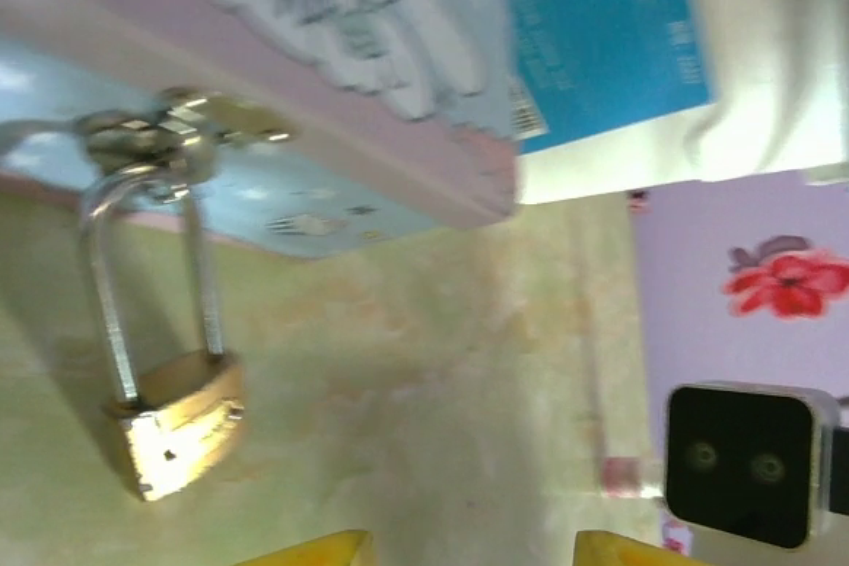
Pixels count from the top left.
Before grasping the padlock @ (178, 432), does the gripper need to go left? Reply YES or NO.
YES
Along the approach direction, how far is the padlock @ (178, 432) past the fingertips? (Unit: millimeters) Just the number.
29
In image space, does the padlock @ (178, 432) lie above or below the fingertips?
above
